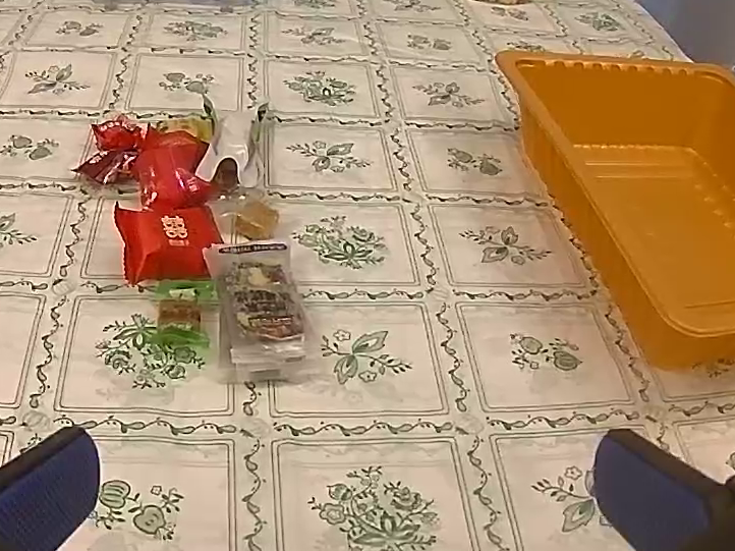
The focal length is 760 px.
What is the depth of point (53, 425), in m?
0.32
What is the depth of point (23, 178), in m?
0.45
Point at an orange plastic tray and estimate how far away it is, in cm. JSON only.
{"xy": [726, 242], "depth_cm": 48.8}
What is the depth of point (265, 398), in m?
0.35
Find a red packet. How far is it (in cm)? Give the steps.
Location: (166, 246)
Edges: (165, 212), (171, 278)
Span in pixels = sqrt((171 - 165)^2 + (278 - 212)^2) = 66 px
Actual span: about 3.5 cm
Depth = focal length * actual span / span in pixels = 760 * 3.5 / 66 = 40.3 cm
